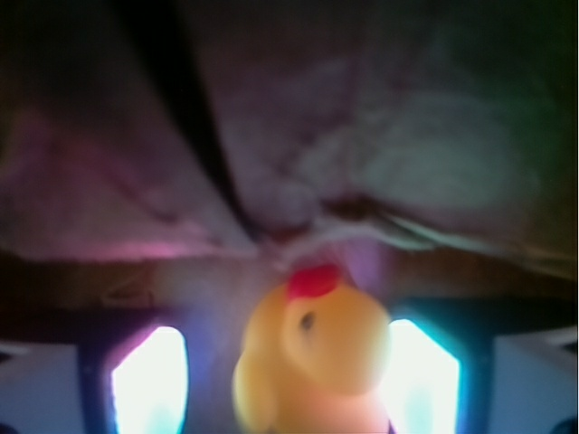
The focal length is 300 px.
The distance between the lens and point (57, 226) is 2.9 inches.
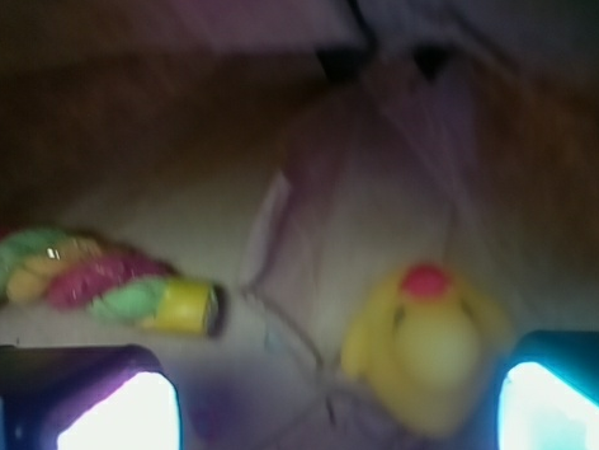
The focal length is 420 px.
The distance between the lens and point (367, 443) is 3.8 inches.
